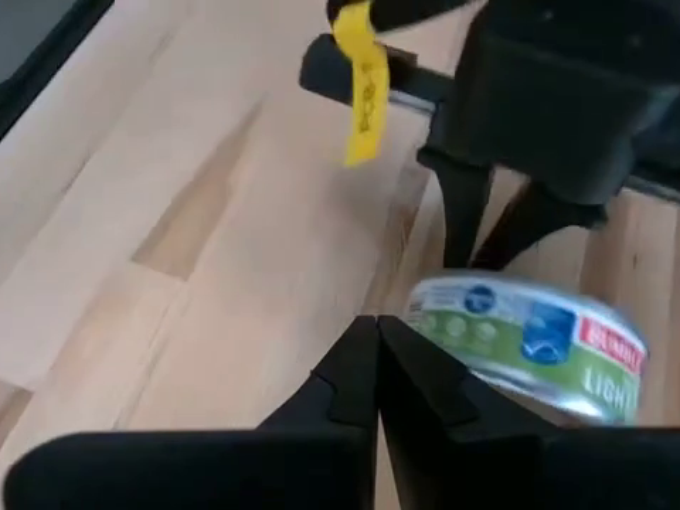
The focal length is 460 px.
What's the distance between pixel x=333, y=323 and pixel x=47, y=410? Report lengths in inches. 5.2 in
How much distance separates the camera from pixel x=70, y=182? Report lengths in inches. 9.6 in
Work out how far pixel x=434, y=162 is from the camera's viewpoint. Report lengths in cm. 18.0 cm
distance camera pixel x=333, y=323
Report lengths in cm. 21.7 cm
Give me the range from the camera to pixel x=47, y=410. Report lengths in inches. 7.8 in
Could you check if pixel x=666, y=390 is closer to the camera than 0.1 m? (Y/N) N
